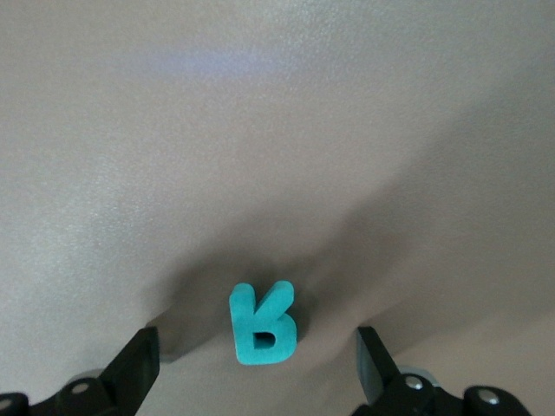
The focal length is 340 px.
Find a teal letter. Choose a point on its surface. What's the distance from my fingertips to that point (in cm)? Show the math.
Where the fingertips would meet: at (257, 331), depth ≈ 16.4 cm
Teal letter: at (264, 331), depth ≈ 13.1 cm
Ahead = object depth − fingertip depth = 13.1 − 16.4 = -3.3 cm
Right of the fingertips ≈ 0.5 cm
Down from the fingertips ≈ -1.2 cm
Total distance = √(ahead² + right² + down²) = √((-3.3)² + 0.5² + (-1.2)²) = 3.5 cm
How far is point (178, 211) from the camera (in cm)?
13.2
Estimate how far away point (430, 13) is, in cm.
11.2
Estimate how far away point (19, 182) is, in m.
0.131
